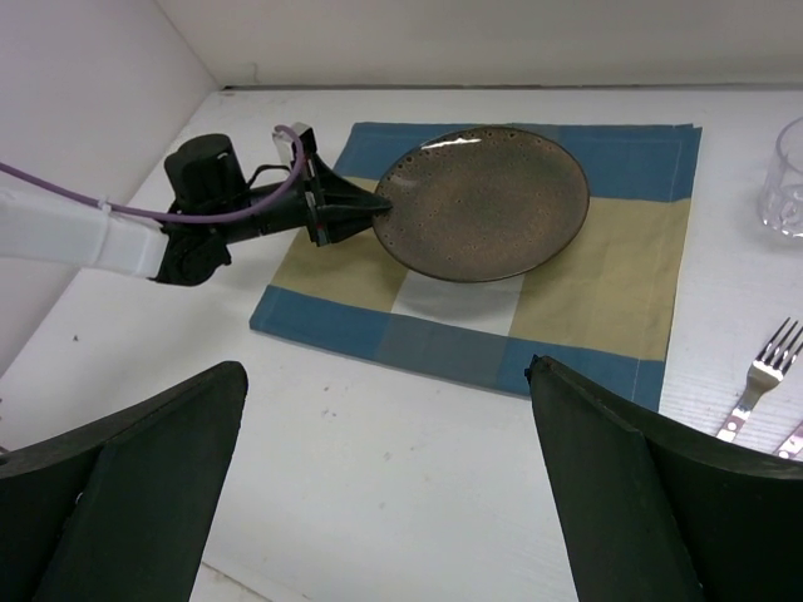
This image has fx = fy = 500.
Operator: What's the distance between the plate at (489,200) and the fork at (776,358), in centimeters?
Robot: 32.4 centimeters
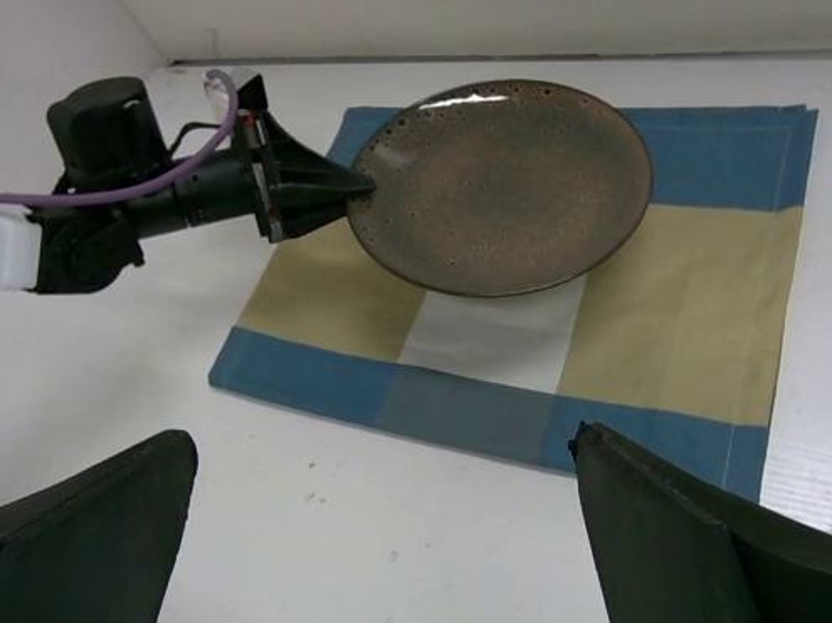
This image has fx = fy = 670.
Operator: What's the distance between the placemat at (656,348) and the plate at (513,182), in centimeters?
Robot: 18.1 centimeters
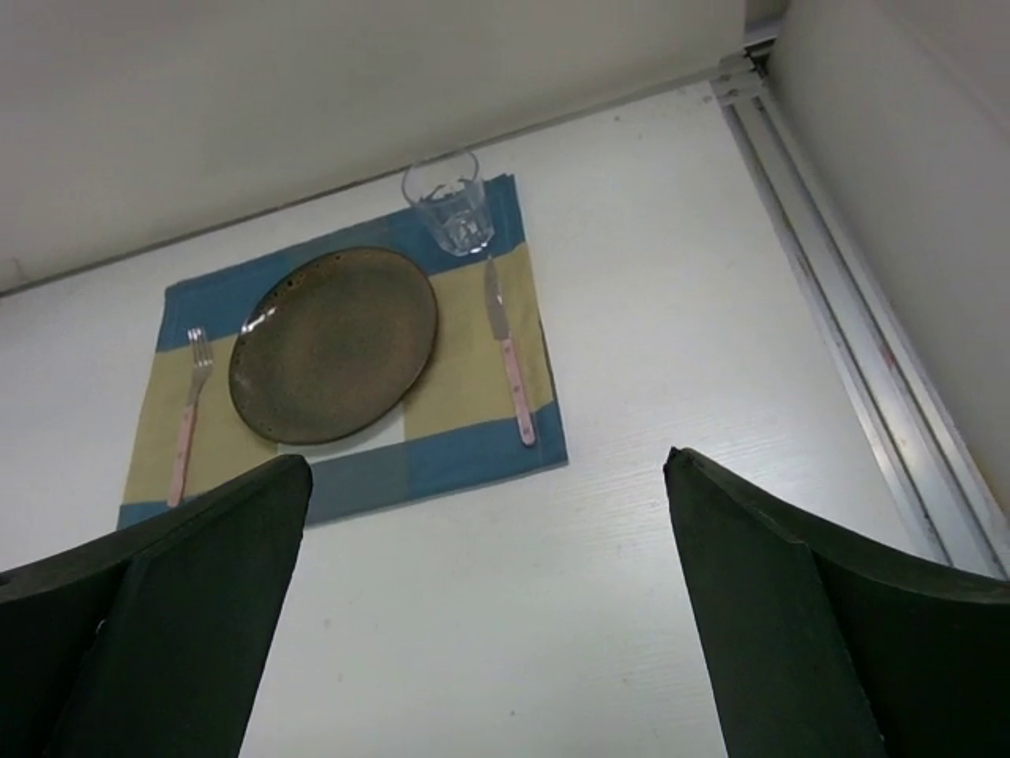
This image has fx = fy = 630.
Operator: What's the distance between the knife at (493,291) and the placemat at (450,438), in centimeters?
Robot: 16.7 centimeters
